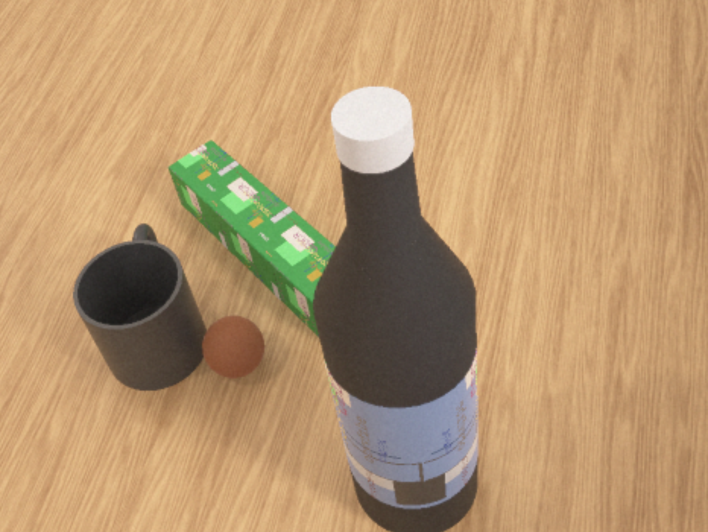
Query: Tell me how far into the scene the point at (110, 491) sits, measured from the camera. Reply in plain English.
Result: I'd say 23.4 inches.
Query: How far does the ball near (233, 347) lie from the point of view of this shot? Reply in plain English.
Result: The depth is 24.0 inches.
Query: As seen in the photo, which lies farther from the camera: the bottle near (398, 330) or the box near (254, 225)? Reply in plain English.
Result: Farther: the box
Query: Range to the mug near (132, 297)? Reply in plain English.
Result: I'd say 26.3 inches.
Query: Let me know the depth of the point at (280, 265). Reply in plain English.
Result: Looks like 25.2 inches.
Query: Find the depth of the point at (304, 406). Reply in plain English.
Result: Around 24.4 inches.
